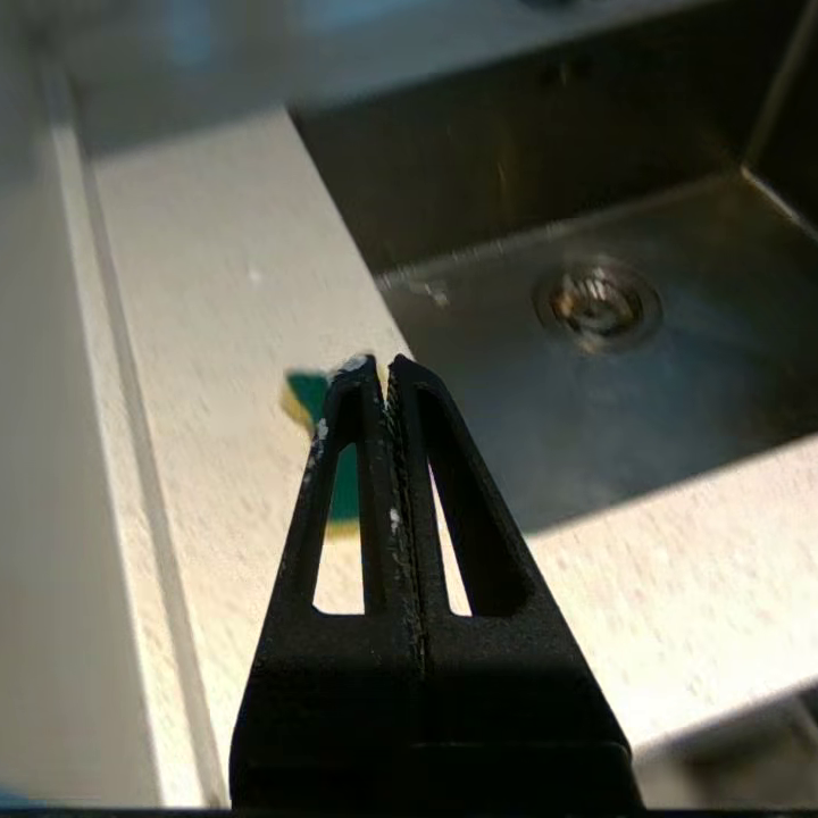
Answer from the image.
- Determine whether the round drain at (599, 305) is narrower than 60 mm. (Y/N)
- N
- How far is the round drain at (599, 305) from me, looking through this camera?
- About 69.3 cm
